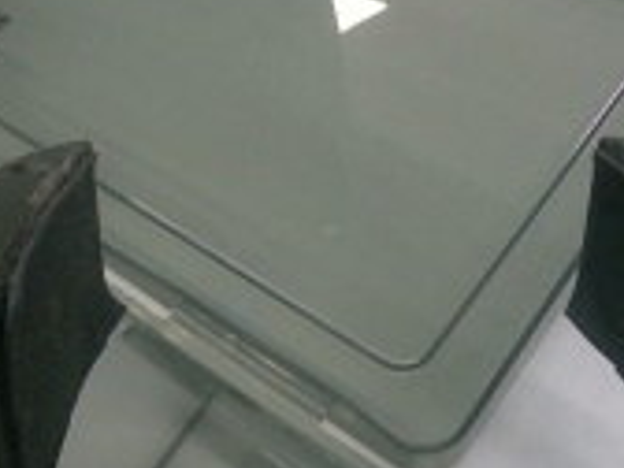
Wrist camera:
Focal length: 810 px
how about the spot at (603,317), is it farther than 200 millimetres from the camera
no

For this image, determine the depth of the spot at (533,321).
157 millimetres

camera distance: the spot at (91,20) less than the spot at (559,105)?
no

